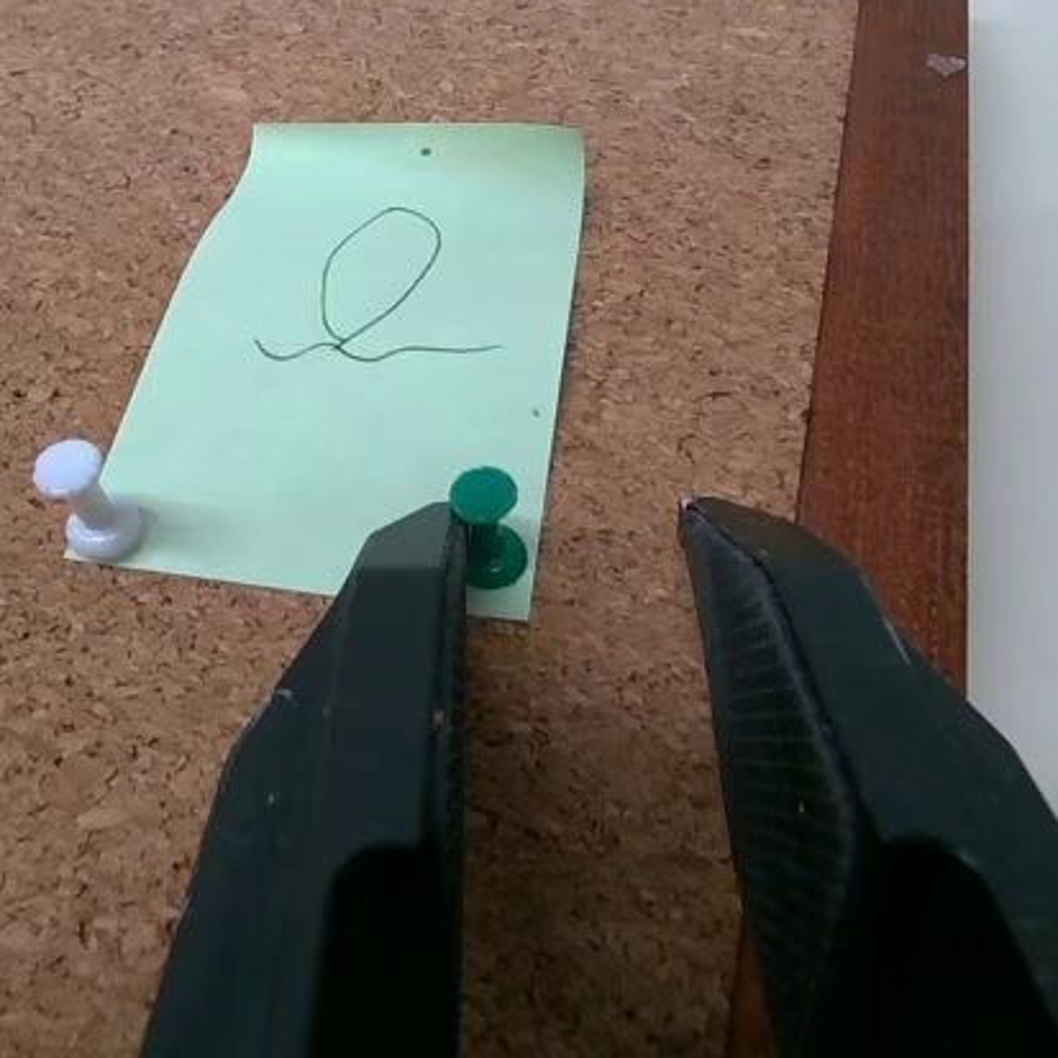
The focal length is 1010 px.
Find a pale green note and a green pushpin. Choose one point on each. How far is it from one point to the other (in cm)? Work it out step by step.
Pale green note: at (262, 462), depth: about 11.4 cm
Green pushpin: at (482, 495), depth: about 9.7 cm
Difference in the image plane: about 2.5 cm
Depth difference = 11.4 - 9.7 = 1.7 cm
Total distance = sqrt(difference in the image plane^2 + depth difference^2) = sqrt(2.5^2 + 1.7^2) = 3.0 cm
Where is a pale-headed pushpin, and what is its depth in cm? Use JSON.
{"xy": [103, 526], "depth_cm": 10.4}
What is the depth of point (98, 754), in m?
0.09
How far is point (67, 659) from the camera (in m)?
0.10
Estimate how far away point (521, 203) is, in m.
0.14
